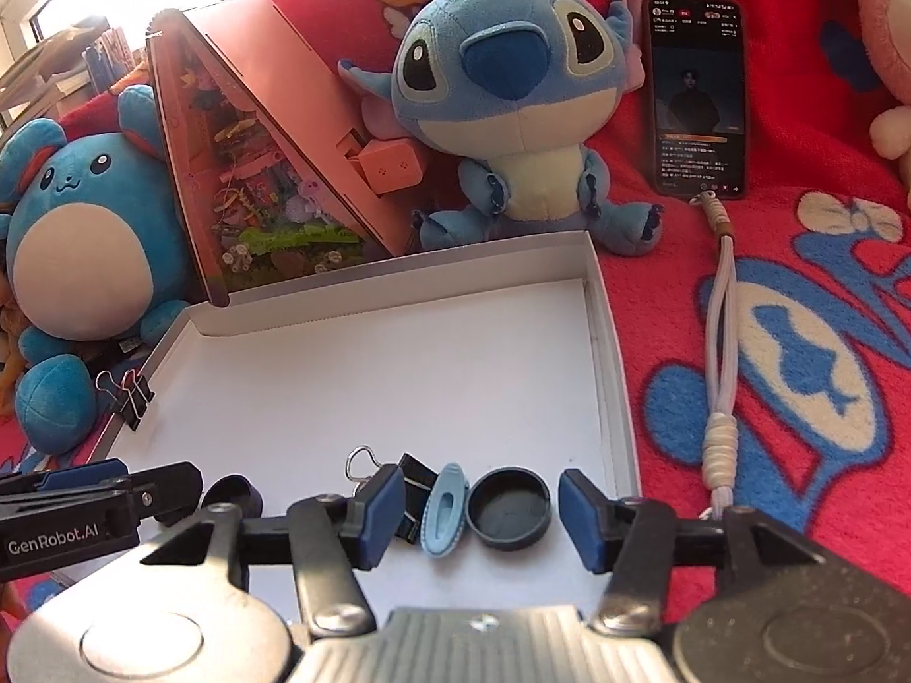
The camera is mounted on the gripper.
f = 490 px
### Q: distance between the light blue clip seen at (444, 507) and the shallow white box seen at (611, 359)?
about 0.095 m

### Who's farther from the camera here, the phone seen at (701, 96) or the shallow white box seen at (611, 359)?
the phone

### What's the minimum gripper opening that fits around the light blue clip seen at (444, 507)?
about 0.017 m

